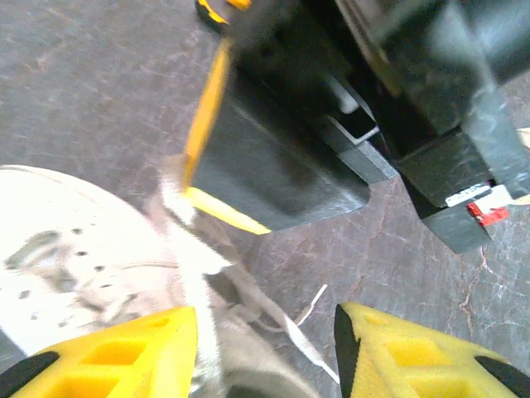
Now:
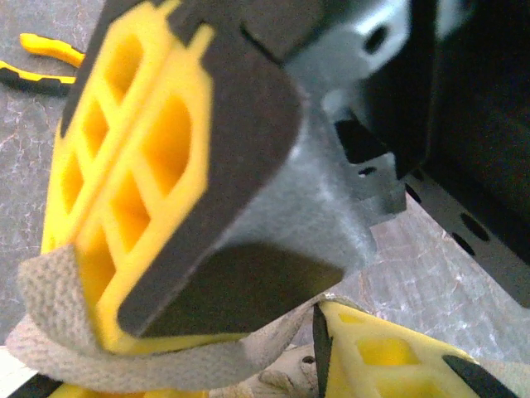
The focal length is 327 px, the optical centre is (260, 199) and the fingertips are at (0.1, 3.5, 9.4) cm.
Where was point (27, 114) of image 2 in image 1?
[200, 43]
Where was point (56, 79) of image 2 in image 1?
[229, 25]
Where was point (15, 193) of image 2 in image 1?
[165, 90]
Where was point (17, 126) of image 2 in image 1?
[190, 48]
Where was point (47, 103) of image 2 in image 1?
[216, 39]
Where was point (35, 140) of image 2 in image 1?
[194, 62]
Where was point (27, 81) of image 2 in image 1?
[212, 20]
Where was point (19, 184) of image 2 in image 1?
[169, 85]
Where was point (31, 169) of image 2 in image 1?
[182, 80]
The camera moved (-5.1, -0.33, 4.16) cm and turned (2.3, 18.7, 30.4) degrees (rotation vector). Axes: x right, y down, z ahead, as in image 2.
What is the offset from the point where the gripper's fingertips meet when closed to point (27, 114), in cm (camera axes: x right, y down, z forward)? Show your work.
Match in image 1: (200, 43)
Lens distortion: small
Corrected for the turn = (200, 43) rotated by (-2.3, -18.7, -30.4) degrees = (2, 124)
Shift in x = 2 - 27 = -25 px
Pixels from centre = 2 - 260 = -258 px
Depth = (focal length × move right - pixels from centre × move ahead) / shift = (327 × (-5.1) - (-258) × 4.16) / (-25) = (-1667.7 - (-1073.28)) / (-25) = -594.42 / (-25) = 23.8 cm
Right of the camera ≈ -17.3 cm
Down from the camera ≈ -6.2 cm
Offset = (right, down, depth) - fingertips = (-17.3, -6.2, 23.8) - (0.1, 3.5, 9.4) = (-17.4, -9.7, 14.4) cm
Between the fingers? no
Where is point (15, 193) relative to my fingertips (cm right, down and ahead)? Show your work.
Match in image 1: (165, 90)
Lens distortion: small
Corrected for the turn = (165, 90) rotated by (-2.3, -18.7, -30.4) degrees = (-12, 190)
Shift in x = -12 - 15 = -27 px
Pixels from centre = -12 - 260 = -272 px
Depth = (focal length × move right - pixels from centre × move ahead) / shift = (327 × (-5.1) - (-272) × 4.16) / (-27) = (-1667.7 - (-1131.52)) / (-27) = -536.18 / (-27) = 19.9 cm
Right of the camera ≈ -15.1 cm
Down from the camera ≈ -0.4 cm
Offset = (right, down, depth) - fingertips = (-15.1, -0.4, 19.9) - (0.1, 3.5, 9.4) = (-15.2, -3.9, 10.5) cm
Between the fingers? no
